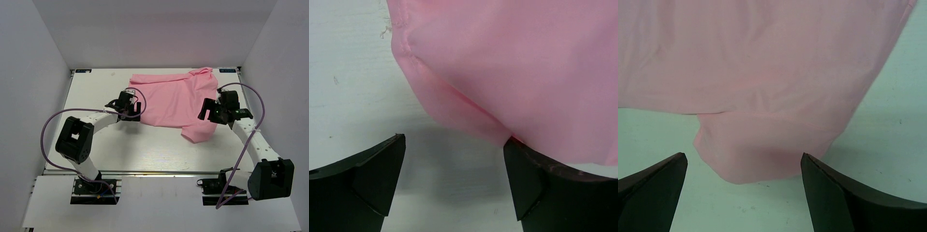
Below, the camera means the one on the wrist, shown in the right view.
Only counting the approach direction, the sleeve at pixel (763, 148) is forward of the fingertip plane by 0.077 m.
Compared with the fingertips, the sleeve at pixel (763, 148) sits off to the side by 0.020 m right.
